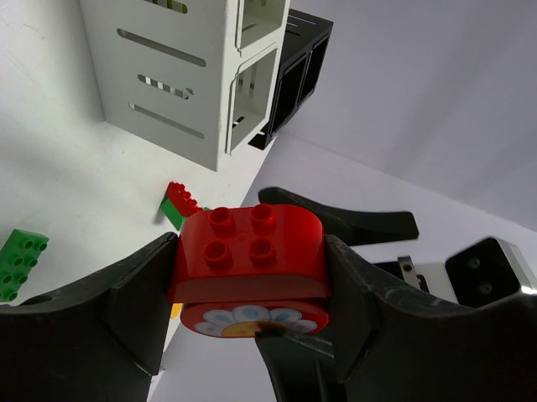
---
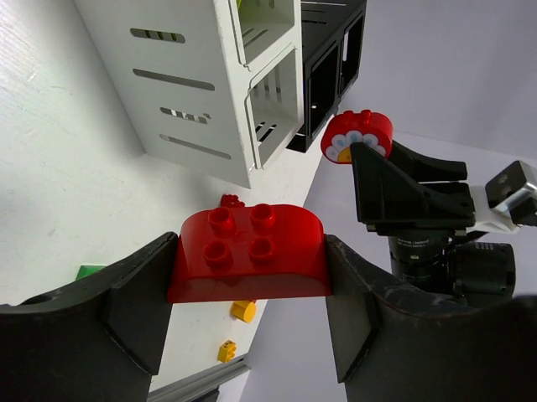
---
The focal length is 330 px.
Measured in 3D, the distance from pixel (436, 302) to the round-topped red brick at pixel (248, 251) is 6.2 centimeters.
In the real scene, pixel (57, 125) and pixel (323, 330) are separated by 77.5 centimeters, point to point.
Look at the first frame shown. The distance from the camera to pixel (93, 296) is 7.7 centimeters.
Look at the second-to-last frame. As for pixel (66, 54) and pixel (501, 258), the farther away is pixel (66, 54).
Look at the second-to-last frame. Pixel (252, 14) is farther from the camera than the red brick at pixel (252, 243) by 16.8 centimeters.
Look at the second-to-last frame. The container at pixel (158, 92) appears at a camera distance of 26.4 centimeters.
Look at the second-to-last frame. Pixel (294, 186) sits 97.2 centimeters from the camera.
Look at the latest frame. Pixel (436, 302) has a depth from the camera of 7.3 centimeters.
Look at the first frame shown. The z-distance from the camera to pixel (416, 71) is 60.0 centimeters.
